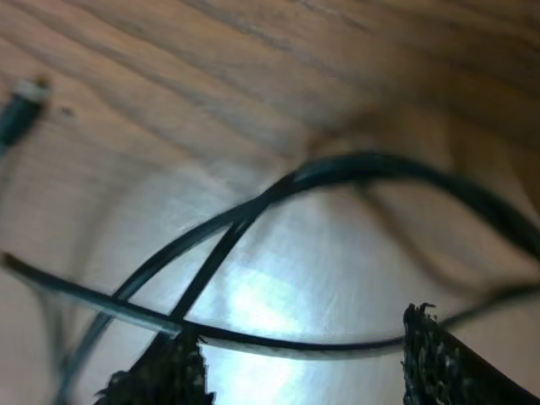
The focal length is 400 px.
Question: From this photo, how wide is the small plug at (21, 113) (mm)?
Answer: 14 millimetres.

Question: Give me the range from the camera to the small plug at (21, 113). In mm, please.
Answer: 159 millimetres.

